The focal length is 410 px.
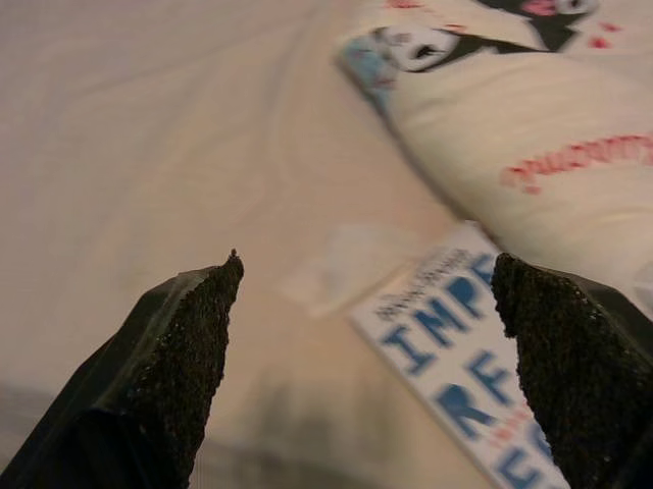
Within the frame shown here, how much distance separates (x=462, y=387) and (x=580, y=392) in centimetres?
27.4

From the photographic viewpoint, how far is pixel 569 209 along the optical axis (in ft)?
1.06

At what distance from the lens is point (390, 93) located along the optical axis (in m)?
0.45

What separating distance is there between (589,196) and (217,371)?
0.33 m

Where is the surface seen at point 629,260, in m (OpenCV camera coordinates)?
(0.216, 0.015, 0.294)

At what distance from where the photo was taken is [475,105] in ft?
1.28

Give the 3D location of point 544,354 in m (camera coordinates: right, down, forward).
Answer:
(0.045, 0.024, 0.085)

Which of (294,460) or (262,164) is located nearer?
(294,460)

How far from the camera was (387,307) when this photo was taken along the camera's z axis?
364 mm

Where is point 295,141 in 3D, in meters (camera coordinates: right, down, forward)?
(-0.039, -0.118, 0.497)

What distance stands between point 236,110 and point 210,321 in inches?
19.24

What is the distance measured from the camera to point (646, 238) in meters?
0.30

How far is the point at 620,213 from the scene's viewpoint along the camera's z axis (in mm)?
312

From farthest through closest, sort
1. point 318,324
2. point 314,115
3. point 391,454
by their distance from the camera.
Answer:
point 314,115
point 318,324
point 391,454

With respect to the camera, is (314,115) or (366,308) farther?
(314,115)

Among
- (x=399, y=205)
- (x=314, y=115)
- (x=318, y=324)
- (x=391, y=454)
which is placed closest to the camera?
(x=391, y=454)

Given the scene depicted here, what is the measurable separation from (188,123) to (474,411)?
1.490 ft

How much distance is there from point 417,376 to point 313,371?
8.6 centimetres

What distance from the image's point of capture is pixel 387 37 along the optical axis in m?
0.45

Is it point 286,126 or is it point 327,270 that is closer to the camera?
point 327,270

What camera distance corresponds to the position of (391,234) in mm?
414

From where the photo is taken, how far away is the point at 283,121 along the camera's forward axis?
517mm

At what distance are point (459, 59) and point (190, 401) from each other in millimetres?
420
